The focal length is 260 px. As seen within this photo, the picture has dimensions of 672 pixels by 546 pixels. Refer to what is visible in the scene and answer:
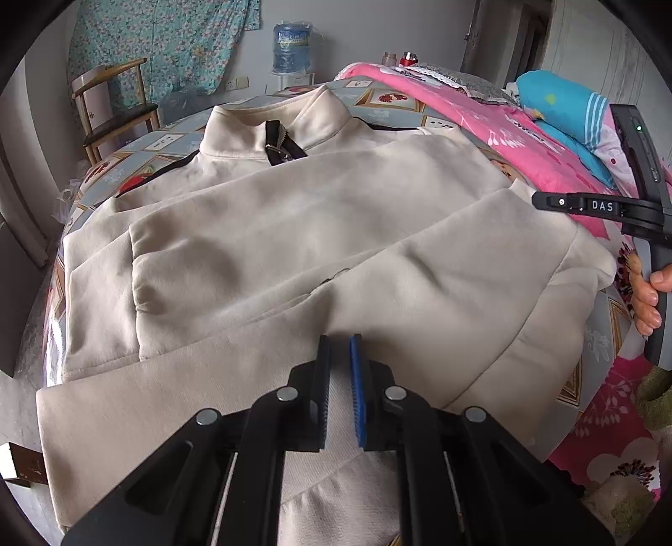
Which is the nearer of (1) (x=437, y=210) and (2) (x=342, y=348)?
(2) (x=342, y=348)

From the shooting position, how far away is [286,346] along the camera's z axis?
0.345 feet

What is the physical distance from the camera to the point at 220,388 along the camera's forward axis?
9.1cm

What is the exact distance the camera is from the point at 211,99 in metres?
1.29

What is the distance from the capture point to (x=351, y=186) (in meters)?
0.20

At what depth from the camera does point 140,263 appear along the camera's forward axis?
12.6 centimetres

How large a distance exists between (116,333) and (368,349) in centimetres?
13.7

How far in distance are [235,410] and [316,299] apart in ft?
0.20

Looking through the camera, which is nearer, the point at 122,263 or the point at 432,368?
the point at 432,368

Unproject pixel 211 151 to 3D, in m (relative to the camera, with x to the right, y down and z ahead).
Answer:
(-0.129, -0.137, 0.222)

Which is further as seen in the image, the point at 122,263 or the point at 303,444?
the point at 122,263

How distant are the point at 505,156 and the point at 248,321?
1.511ft

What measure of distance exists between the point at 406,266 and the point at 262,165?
17.9 cm

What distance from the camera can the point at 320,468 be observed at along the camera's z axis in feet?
0.28

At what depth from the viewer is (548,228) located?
0.587 ft

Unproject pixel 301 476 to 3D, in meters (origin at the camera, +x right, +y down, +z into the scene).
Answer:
(-0.014, 0.078, 0.083)

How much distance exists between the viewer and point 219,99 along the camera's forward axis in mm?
1322

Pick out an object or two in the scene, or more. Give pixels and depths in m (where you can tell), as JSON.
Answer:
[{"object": "blue pillow", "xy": [563, 109]}, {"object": "water dispenser", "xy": [291, 48]}, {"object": "cream zip-up jacket", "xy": [318, 234], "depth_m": 0.165}, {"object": "bed", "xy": [167, 140], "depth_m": 0.311}]
